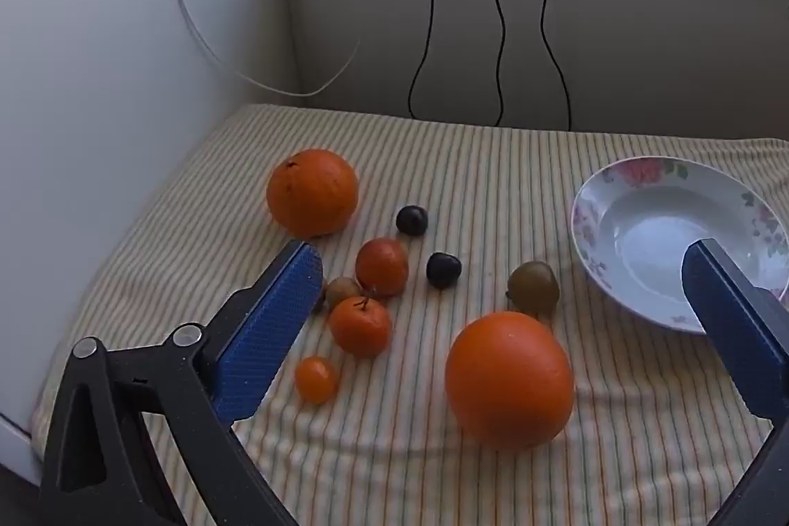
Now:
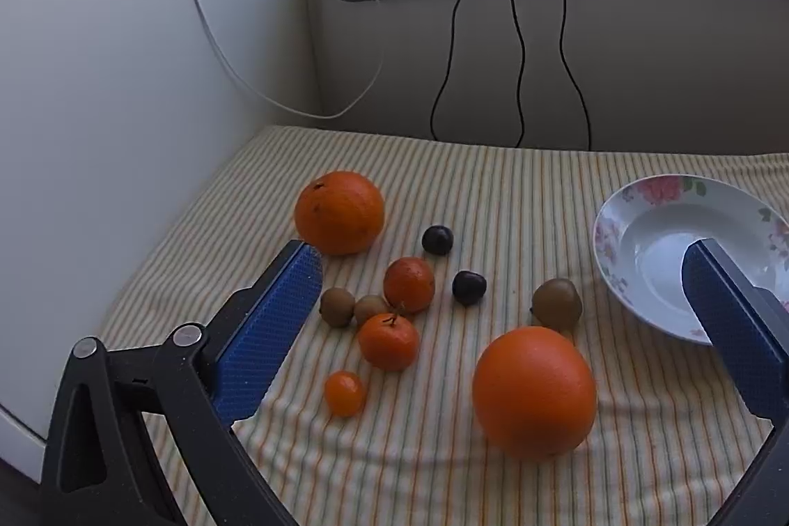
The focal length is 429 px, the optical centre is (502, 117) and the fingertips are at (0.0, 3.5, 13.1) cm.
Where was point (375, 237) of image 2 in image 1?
[349, 218]
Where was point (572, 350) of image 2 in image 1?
[549, 337]
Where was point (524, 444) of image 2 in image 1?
[501, 435]
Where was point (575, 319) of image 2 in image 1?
[552, 304]
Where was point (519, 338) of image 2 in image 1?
[495, 324]
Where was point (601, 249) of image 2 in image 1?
[579, 232]
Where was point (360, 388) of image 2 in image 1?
[332, 375]
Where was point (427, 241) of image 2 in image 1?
[402, 221]
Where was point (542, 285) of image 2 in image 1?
[518, 268]
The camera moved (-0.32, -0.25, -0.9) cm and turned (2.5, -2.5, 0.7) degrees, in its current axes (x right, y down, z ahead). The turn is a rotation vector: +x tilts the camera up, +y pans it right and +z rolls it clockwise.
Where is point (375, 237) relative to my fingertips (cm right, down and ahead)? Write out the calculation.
In image 1: (349, 218)
Lens distortion: small
Without the rotation = (349, 218) rotated by (-2.5, 2.5, -0.7) degrees = (370, 238)
Disparity in x = 370 - 375 = -5 px, too small to triangulate
Estimated depth: about 31.2 cm
Right of the camera: about -9.8 cm
Down from the camera: about 9.3 cm
Offset = (right, down, depth) - fingertips = (-9.8, 9.3, 31.2) - (0.0, 3.5, 13.1) = (-9.8, 5.8, 18.1) cm
Is that point where the fingertips would close? no
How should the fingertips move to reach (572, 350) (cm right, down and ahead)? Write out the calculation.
In image 1: (549, 337)
Lens distortion: too large to triangulate
Estimated depth: about 19.2 cm
Right of the camera: about 3.5 cm
Down from the camera: about 11.8 cm
Offset = (right, down, depth) - fingertips = (3.5, 11.8, 19.2) - (0.0, 3.5, 13.1) = (3.5, 8.3, 6.1) cm
Is that point where the fingertips would close? no
